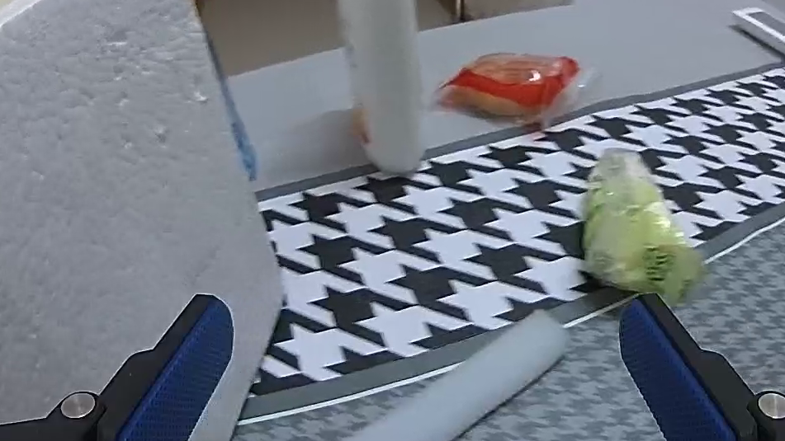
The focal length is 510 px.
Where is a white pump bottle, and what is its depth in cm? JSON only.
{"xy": [379, 17], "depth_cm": 22.3}
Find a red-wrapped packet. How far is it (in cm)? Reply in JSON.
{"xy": [510, 84], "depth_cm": 30.6}
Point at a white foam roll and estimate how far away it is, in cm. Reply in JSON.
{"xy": [443, 405], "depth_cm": 16.2}
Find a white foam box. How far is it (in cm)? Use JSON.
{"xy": [6, 191], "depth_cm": 7.5}
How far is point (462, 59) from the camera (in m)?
0.38
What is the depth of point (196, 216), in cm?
14.3
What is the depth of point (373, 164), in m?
0.29
